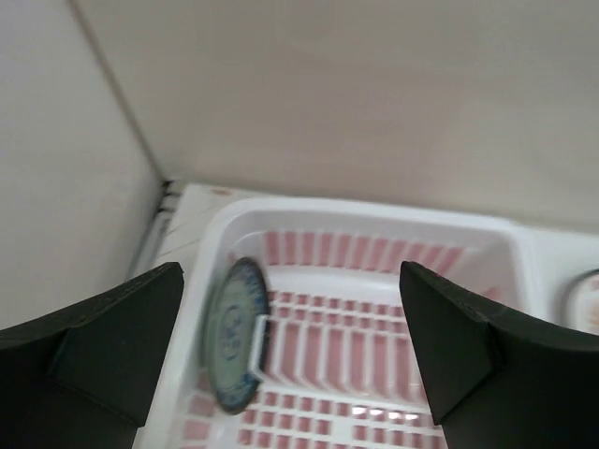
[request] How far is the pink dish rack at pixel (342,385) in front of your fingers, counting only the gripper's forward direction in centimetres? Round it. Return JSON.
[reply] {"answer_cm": 4}
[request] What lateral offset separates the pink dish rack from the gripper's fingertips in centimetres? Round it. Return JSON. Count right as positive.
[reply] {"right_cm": 5}
